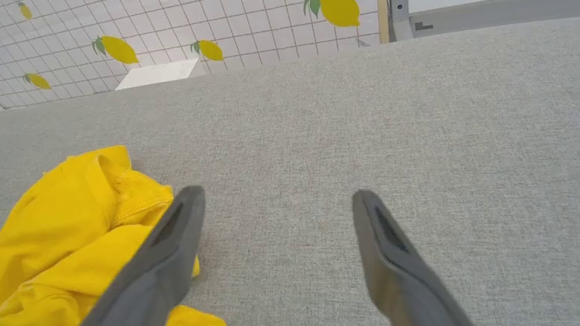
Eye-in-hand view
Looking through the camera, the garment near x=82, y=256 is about 8.0 inches away.
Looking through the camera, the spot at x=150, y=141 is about 13.8 inches away.
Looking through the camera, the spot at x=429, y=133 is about 11.1 inches away.
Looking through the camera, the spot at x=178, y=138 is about 13.5 inches away.
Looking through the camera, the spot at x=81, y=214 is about 8.9 inches away.
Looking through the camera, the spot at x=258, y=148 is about 12.2 inches away.
